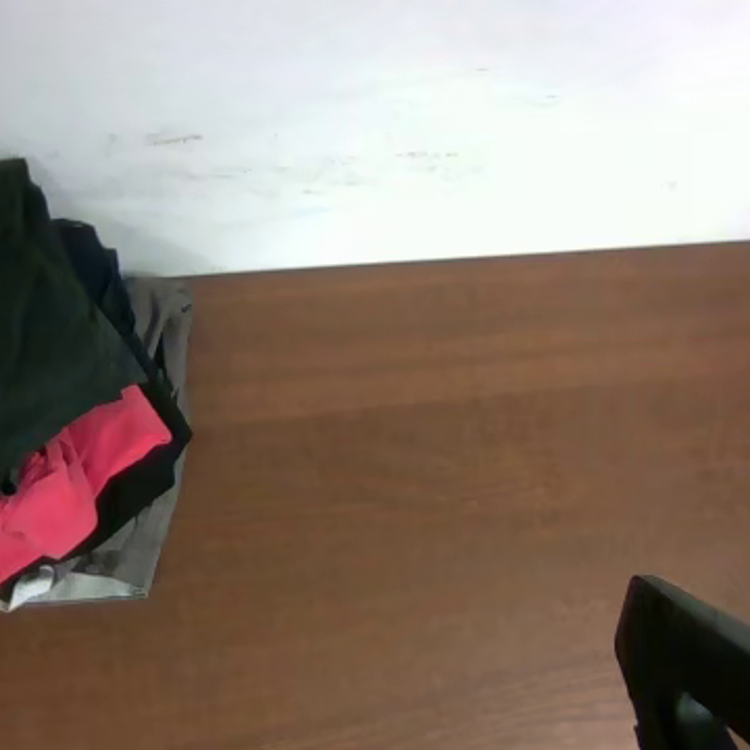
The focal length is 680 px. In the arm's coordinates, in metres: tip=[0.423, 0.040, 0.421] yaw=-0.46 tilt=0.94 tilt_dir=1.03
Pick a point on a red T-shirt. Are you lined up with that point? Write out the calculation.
Red T-shirt: pixel (46, 501)
Going straight down, the gripper lands at: (223, 704)
Gap right in the image ~ -0.113 m
Gap up in the image ~ 0.102 m
Image right, in the arm's axes = (cos(yaw), sin(yaw)) = (cos(-0.46), sin(-0.46)) = (0.896, -0.444)
Image up, in the arm's axes = (-sin(yaw), cos(yaw)) = (0.444, 0.896)
Move = gap right * image right + gap up * image up = -0.113 * (0.896, -0.444) + 0.102 * (0.444, 0.896) = (-0.056, 0.142) m
Goal = tip + move = (0.423, 0.040) + (-0.056, 0.142) = (0.367, 0.182) m
Distance to move = sqrt((-0.056)**2 + 0.142**2) = 0.153 m
Lined up (within 0.02 m)? 0.153 >= 0.02, so no
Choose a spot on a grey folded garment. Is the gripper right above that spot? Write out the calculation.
Grey folded garment: pixel (151, 563)
Going straight down, the gripper lands at: (223, 704)
Gap right in the image ~ -0.059 m
Gap up in the image ~ 0.092 m
Image right, in the arm's axes = (cos(yaw), sin(yaw)) = (cos(-0.46), sin(-0.46)) = (0.896, -0.444)
Image up, in the arm's axes = (-sin(yaw), cos(yaw)) = (0.444, 0.896)
Move = gap right * image right + gap up * image up = -0.059 * (0.896, -0.444) + 0.092 * (0.444, 0.896) = (-0.012, 0.109) m
Goal = tip + move = (0.423, 0.040) + (-0.012, 0.109) = (0.411, 0.149) m
Distance to move = sqrt((-0.012)**2 + 0.109**2) = 0.110 m
Lined up (within 0.02 m)? 0.110 >= 0.02, so no
